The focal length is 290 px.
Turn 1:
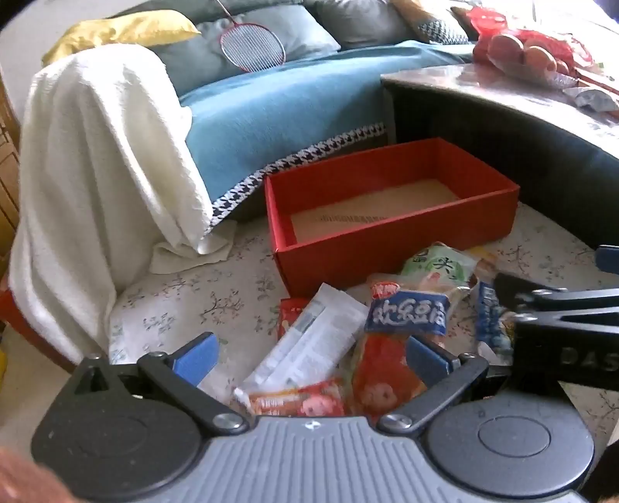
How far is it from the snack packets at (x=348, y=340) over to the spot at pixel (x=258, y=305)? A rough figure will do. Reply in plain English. Looks like 119 millimetres.
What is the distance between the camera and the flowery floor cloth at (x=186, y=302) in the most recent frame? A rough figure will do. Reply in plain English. It's 334 millimetres away.
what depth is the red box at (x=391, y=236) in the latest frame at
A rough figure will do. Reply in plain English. Roughly 271 millimetres from the viewpoint.
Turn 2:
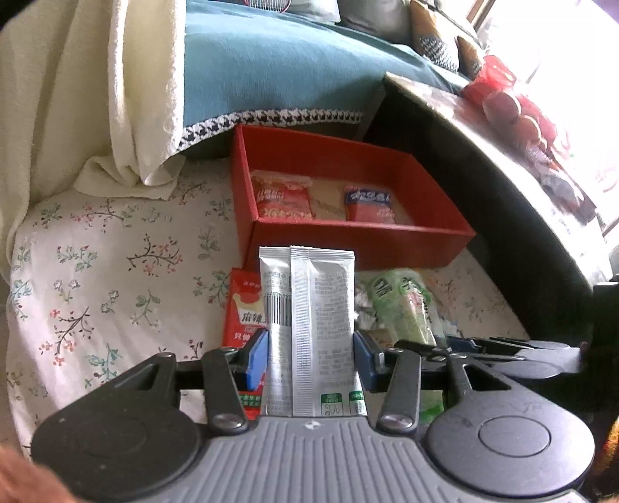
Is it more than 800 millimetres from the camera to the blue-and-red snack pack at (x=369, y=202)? no
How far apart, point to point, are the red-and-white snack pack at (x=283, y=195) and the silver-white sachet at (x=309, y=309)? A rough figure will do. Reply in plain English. They're about 221 millimetres apart.
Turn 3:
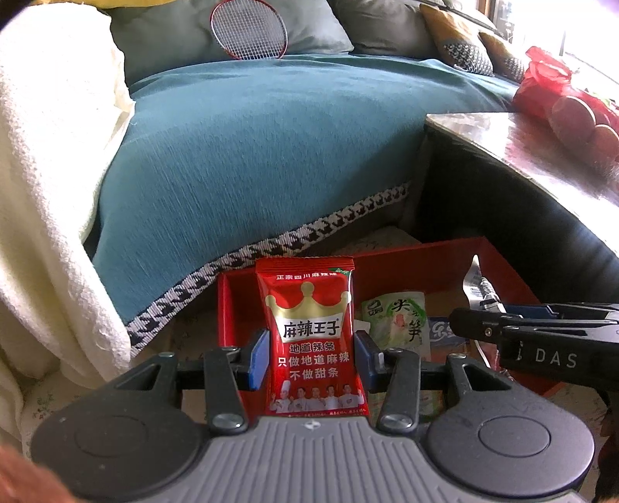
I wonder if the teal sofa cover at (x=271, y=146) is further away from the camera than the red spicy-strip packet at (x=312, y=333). yes
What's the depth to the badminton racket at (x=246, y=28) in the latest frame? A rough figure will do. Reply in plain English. 523 millimetres.
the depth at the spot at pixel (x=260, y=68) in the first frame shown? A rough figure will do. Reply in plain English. Somewhere near 738 millimetres.
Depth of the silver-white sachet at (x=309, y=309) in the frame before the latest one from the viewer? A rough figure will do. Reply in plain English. It's about 159 millimetres away.
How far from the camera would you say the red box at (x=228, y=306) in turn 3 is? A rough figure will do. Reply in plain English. The depth is 226 millimetres.
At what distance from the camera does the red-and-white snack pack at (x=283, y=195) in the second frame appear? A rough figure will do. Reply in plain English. Depth: 347 millimetres.
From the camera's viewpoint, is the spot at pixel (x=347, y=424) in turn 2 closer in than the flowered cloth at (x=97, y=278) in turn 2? yes
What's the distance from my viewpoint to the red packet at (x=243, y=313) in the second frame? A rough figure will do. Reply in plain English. Depth: 238 millimetres.
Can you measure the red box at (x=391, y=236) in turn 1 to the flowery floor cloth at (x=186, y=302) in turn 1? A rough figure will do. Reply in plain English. Straight line: 252 millimetres.
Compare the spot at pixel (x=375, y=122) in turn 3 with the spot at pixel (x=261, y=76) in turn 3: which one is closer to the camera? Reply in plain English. That's the spot at pixel (x=375, y=122) in turn 3.
